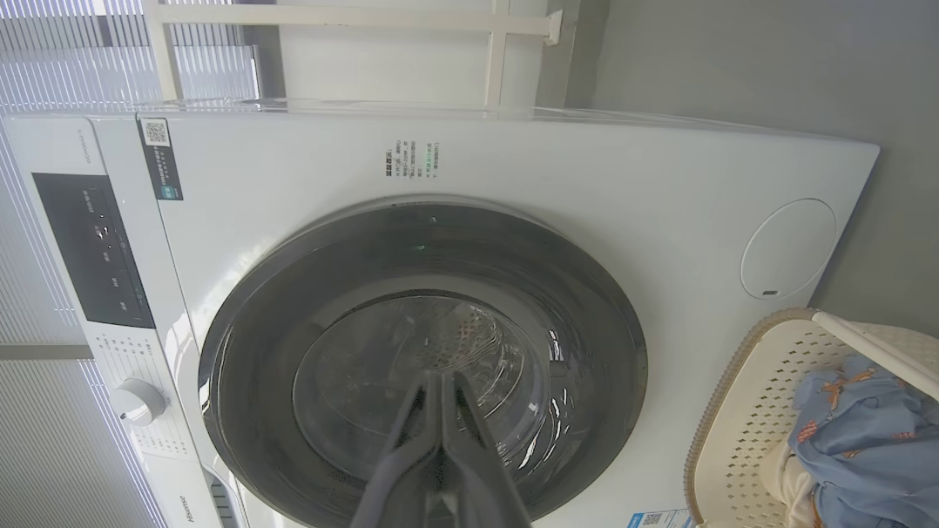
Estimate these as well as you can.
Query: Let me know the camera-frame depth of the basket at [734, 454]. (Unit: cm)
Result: 47.8
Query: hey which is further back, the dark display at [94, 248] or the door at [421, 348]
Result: door
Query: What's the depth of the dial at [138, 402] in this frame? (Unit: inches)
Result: 17.9
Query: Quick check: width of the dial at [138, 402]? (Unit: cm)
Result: 4.9
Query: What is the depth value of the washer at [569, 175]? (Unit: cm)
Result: 37.5
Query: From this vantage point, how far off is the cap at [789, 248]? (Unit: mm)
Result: 426
